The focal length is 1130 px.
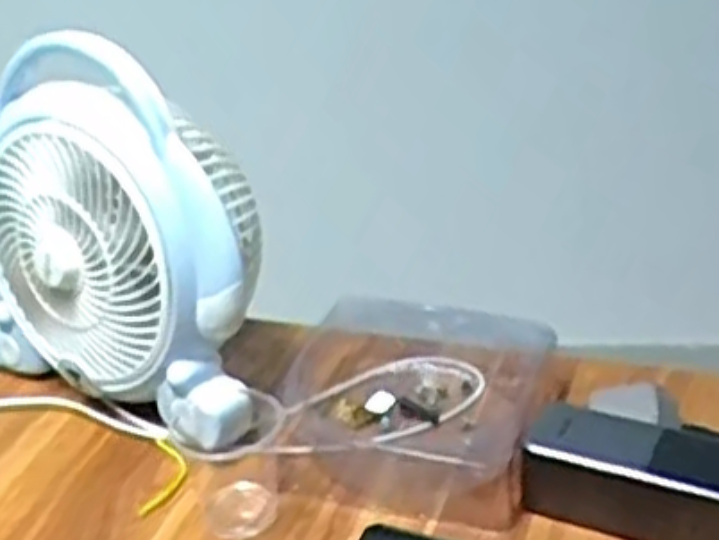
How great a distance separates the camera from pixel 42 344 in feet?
2.759

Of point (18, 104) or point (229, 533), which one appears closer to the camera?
point (229, 533)

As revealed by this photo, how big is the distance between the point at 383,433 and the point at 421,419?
0.029 m

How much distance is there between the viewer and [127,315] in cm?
76.4

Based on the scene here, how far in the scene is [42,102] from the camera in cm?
76.9

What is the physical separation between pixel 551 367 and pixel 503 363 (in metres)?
0.036

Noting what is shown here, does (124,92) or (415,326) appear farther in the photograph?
(415,326)

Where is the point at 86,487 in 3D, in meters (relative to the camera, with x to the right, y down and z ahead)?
(-0.187, 0.149, 0.758)

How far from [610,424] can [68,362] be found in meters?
0.393

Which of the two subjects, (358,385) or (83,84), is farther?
(358,385)

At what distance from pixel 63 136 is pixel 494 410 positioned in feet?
1.182

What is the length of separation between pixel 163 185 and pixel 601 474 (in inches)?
12.83

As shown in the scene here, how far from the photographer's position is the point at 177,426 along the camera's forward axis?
0.767 m

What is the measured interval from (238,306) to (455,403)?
18.5 cm

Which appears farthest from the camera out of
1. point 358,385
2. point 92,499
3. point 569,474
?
point 358,385

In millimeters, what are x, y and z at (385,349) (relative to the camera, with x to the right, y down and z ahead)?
(20, 63, 889)

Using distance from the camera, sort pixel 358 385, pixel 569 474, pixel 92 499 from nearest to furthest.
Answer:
pixel 569 474 < pixel 92 499 < pixel 358 385

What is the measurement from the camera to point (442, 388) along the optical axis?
0.826 m

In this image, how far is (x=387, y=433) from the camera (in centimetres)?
77.4

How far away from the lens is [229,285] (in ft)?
2.371

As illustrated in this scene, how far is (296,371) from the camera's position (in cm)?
79.2

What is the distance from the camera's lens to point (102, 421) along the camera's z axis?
0.819 m

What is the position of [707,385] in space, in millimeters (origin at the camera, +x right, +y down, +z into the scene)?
(239, 80, 791)
